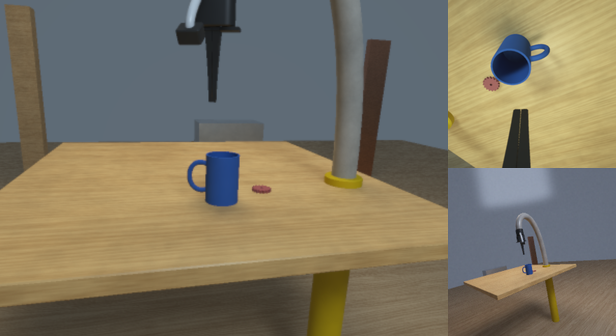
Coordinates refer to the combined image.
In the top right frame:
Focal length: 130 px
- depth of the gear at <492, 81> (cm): 33.2
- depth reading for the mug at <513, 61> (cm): 30.6
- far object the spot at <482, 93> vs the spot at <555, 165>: spot at <555, 165>
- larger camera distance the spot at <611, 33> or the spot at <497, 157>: spot at <497, 157>
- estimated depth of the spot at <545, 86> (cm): 35.0
